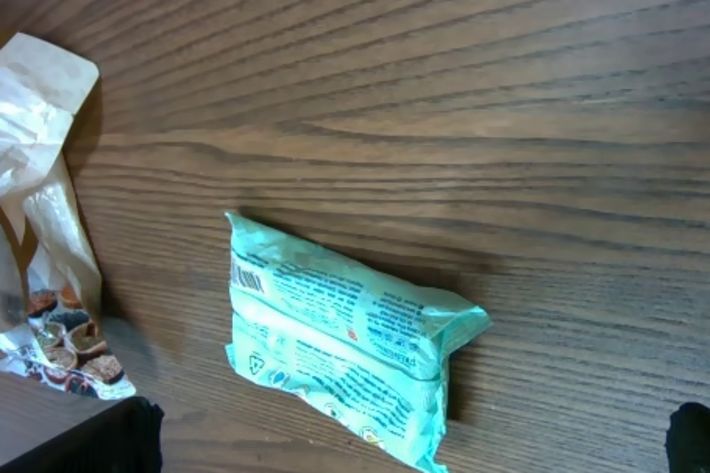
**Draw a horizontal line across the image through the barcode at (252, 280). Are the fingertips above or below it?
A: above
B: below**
B

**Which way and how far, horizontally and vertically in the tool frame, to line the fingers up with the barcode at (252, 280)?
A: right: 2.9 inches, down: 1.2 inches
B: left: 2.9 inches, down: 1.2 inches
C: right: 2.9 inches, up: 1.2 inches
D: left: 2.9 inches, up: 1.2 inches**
B

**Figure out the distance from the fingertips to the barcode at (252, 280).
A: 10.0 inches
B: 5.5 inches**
B

